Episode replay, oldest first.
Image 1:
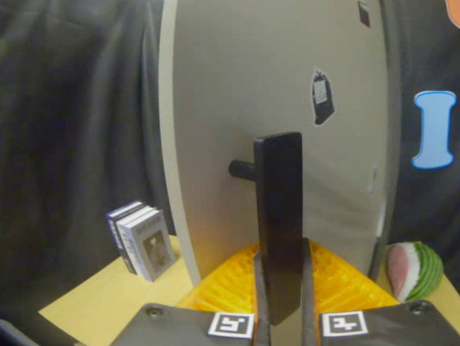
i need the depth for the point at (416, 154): 662 mm
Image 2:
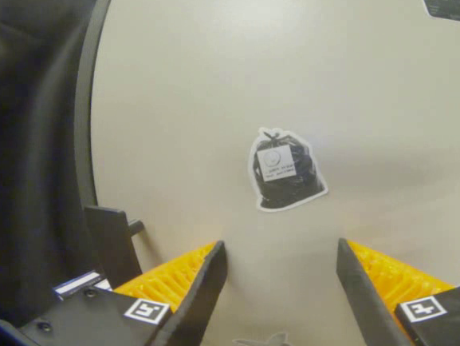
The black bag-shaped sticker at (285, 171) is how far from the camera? 141 mm
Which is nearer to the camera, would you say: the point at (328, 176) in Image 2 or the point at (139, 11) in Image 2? the point at (328, 176) in Image 2
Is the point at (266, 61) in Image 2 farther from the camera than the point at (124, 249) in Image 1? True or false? false
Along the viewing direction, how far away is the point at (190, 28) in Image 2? 152 mm
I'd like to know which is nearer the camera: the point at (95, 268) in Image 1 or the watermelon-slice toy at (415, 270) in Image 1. the watermelon-slice toy at (415, 270) in Image 1
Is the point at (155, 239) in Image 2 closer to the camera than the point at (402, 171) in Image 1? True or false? true
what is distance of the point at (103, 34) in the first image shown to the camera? 819 mm
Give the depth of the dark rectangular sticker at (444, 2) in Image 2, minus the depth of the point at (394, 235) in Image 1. -719 mm
